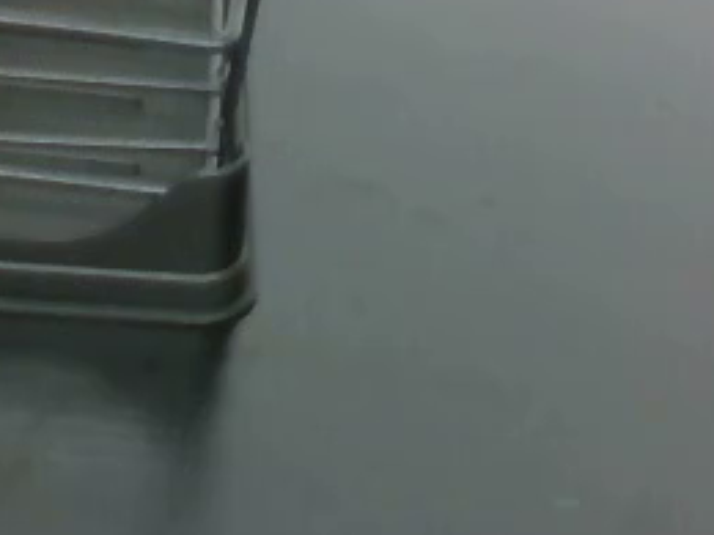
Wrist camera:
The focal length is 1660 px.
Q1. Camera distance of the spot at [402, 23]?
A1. In this image, the depth of the spot at [402, 23] is roughly 22.5in.

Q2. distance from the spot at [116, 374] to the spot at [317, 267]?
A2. A straight line from the spot at [116, 374] to the spot at [317, 267] would be 2.9in long.

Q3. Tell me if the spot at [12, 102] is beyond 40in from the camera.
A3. no

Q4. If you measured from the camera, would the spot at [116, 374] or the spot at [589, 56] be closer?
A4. In this photo, of the spot at [116, 374] and the spot at [589, 56], the one closer to the camera is the spot at [116, 374].

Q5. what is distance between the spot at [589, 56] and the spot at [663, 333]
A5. Taking depth into account, the spot at [589, 56] and the spot at [663, 333] are 5.6in apart.

